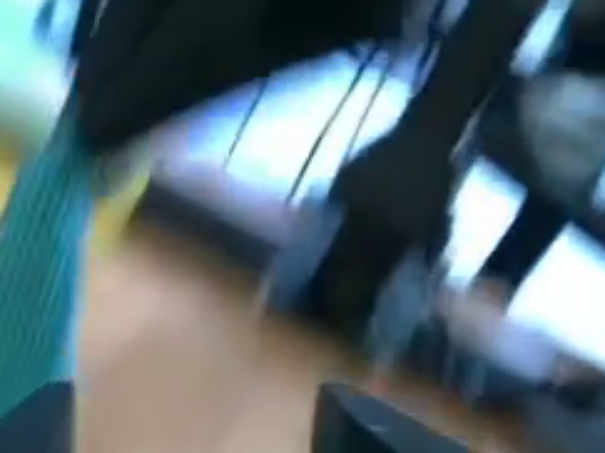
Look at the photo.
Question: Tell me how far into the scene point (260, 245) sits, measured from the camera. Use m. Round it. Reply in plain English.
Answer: Along the camera's viewing axis, point (260, 245) is 0.72m out.

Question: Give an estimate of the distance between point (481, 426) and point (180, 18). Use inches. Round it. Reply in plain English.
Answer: The distance from point (481, 426) to point (180, 18) is 21in.

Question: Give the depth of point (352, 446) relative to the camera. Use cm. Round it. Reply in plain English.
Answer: The estimated depth of point (352, 446) from the camera is 9cm.

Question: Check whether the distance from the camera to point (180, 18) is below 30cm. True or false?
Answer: True.

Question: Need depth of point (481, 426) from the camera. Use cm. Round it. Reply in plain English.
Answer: The camera is separated from point (481, 426) by 65cm.

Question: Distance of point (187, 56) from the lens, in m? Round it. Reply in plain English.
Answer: Point (187, 56) lies at roughly 0.17m from the camera.

